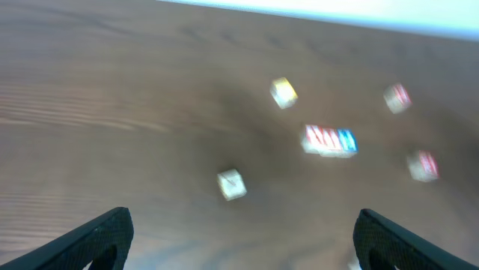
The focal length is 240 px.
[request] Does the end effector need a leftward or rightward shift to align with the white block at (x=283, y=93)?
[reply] I'm going with right.
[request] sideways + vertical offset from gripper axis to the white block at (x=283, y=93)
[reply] Move 8.0 cm right and 6.1 cm down.
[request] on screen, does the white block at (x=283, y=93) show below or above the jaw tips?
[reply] In the image, the white block at (x=283, y=93) is above the jaw tips.
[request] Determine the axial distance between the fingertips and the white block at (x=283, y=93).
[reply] The white block at (x=283, y=93): 38.2 cm.
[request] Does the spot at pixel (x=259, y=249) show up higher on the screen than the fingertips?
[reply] No.
